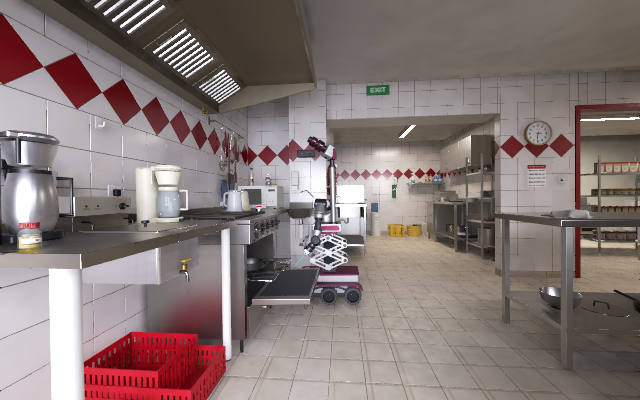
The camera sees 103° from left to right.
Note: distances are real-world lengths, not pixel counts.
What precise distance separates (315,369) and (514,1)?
2966 mm

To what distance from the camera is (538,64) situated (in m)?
2.91

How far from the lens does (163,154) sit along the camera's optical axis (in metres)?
1.93

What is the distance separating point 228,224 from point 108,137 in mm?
841

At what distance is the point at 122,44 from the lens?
1422 millimetres

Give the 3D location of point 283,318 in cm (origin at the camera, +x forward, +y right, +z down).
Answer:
(216.9, -30.8, 100.0)

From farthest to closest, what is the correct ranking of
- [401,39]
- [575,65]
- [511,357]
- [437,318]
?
[575,65]
[401,39]
[437,318]
[511,357]

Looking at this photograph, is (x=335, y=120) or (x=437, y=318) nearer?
(x=437, y=318)

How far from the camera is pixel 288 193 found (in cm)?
361.8

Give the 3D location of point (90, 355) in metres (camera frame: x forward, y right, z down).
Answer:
(1.357, -1.212, 0.821)

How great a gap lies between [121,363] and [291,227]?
2.05 m

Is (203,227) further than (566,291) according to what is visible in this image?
No

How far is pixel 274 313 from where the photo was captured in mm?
2265

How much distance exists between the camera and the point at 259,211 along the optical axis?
2364 mm

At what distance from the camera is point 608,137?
6.43 meters

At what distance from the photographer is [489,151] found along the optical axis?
15.069 feet

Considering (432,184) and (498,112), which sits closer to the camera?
(498,112)

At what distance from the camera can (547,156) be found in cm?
315.2

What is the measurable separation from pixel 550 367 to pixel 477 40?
267.6 cm

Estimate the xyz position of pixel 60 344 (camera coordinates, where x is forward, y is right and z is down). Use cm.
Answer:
(73.5, -74.3, 41.3)

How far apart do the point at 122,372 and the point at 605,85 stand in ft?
17.14

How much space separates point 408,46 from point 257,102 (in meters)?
1.58

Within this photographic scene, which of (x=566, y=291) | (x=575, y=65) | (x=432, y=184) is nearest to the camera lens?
(x=566, y=291)
